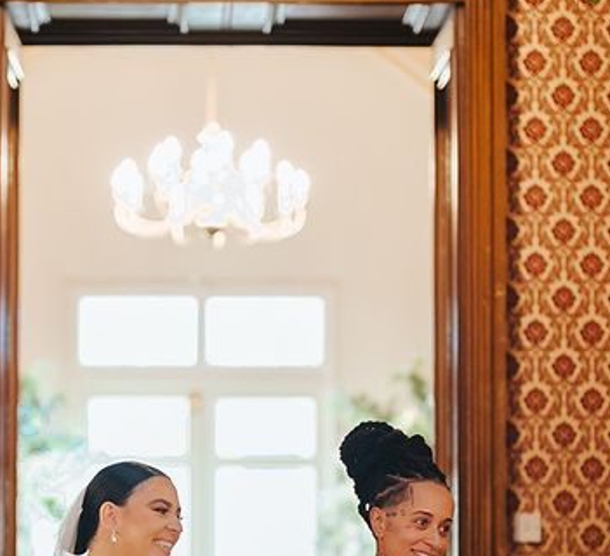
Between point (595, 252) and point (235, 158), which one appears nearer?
point (595, 252)

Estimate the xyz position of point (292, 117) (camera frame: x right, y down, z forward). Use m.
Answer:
(-0.07, -0.93, 10.18)

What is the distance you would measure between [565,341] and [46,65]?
4.34 metres

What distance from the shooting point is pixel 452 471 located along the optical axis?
676cm

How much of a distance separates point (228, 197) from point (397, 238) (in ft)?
7.72

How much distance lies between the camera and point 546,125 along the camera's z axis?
6.90 m

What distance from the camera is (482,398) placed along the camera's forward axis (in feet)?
22.0

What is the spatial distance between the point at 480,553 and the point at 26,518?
3.51 m

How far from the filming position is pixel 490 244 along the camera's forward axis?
266 inches

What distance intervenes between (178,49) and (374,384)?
2220 millimetres

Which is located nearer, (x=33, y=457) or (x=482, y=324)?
(x=482, y=324)

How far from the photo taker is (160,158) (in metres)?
7.60

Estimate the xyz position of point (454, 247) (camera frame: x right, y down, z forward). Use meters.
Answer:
(0.57, -0.12, 6.83)

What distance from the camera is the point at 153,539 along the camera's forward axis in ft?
13.3

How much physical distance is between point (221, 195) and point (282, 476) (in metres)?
2.82

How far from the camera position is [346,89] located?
10.2 meters

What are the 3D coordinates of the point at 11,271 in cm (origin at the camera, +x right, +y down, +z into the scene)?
(-117, -2, 701)

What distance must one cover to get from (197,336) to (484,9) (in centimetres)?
383

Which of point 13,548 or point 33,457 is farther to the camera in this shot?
point 33,457

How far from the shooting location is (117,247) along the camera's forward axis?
33.0 feet

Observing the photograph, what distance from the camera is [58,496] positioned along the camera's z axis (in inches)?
376
